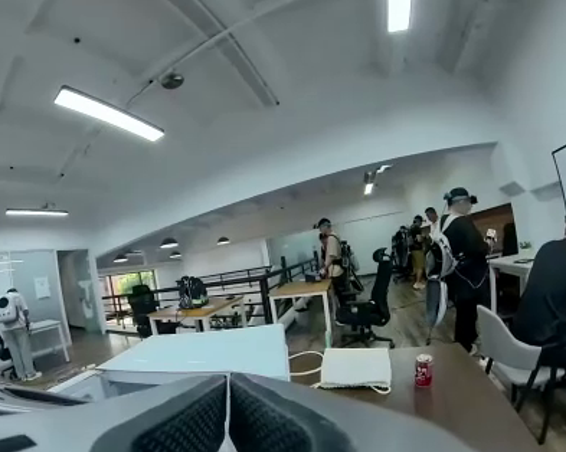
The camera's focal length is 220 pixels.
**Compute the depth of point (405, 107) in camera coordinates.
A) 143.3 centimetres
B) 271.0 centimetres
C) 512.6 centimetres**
B)

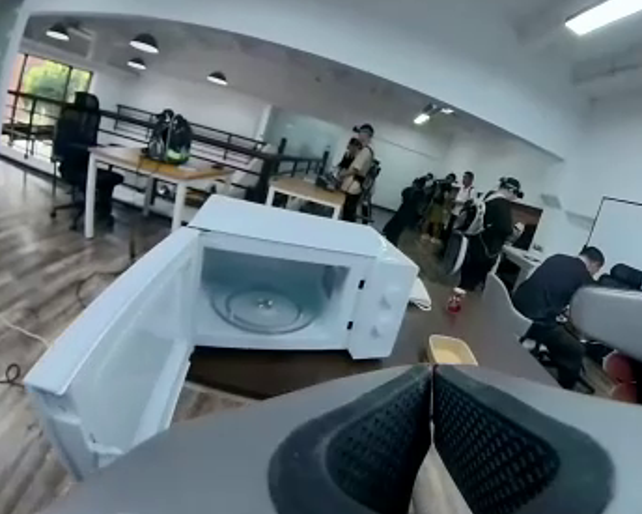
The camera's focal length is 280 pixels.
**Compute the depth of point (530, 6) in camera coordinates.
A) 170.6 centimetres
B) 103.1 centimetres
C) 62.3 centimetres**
A)

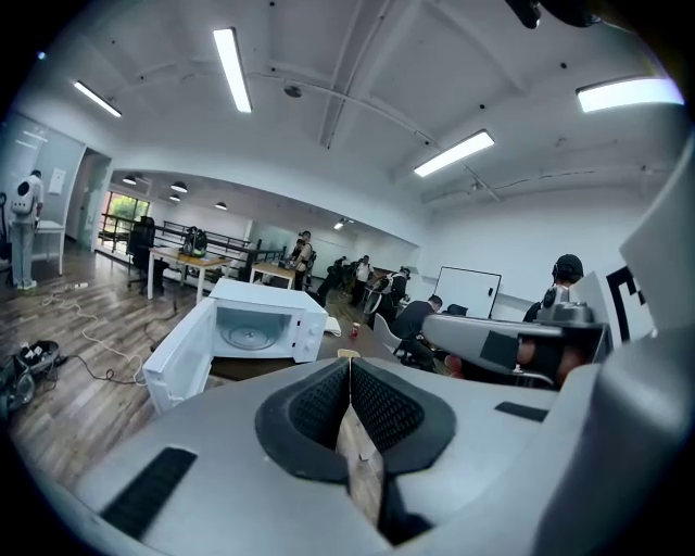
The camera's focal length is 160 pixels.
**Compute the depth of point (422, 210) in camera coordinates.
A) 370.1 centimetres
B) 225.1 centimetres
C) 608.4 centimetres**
A)

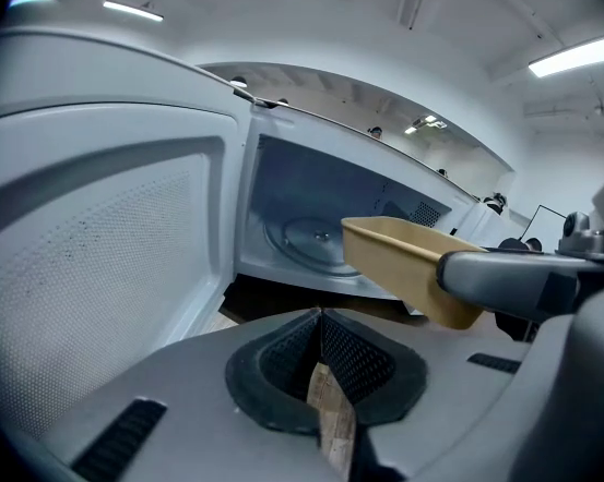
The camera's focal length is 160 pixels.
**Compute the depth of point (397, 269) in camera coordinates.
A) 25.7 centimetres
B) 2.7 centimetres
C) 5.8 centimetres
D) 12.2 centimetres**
D)

